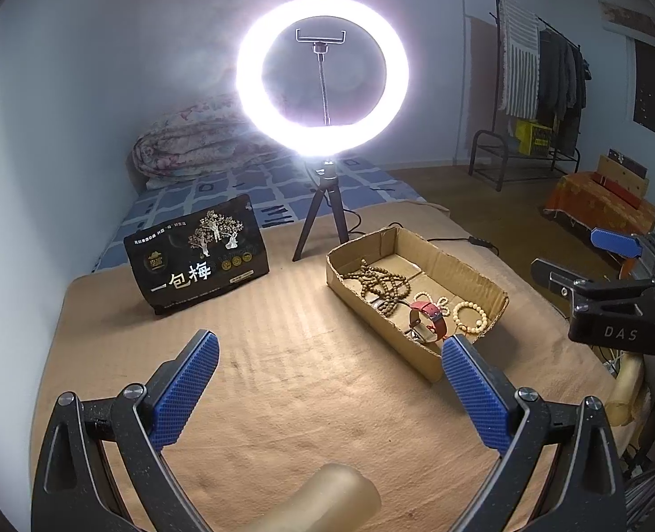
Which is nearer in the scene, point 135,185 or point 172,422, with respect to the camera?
point 172,422

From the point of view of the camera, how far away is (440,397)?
29.8cm

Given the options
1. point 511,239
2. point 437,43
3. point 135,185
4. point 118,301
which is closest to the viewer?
point 118,301

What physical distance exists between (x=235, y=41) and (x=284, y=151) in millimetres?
743

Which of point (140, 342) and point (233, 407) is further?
point (140, 342)

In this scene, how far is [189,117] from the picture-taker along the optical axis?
877mm

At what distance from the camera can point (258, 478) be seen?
8.98 inches

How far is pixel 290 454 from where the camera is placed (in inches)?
10.02

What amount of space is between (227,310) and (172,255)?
13.1cm

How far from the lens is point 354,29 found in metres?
0.29

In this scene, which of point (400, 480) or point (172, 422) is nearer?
point (172, 422)

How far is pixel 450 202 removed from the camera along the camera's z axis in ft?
4.90

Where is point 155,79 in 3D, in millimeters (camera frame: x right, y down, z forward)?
(-924, -984, 997)

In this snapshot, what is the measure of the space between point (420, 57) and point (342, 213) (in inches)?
69.69

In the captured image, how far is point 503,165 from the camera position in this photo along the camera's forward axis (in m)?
1.49

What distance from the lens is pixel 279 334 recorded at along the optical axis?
39.6 centimetres

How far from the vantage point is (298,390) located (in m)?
0.32

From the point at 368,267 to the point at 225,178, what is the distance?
2.529ft

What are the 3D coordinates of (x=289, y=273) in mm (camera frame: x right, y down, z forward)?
(-70, 14, 507)

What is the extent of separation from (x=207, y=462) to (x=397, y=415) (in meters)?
0.23

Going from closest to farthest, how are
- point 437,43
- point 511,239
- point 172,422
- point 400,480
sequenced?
point 172,422 → point 400,480 → point 511,239 → point 437,43

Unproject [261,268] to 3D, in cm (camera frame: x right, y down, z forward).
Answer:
(-12.0, 0.4, 49.3)

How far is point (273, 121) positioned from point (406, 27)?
69.58 inches
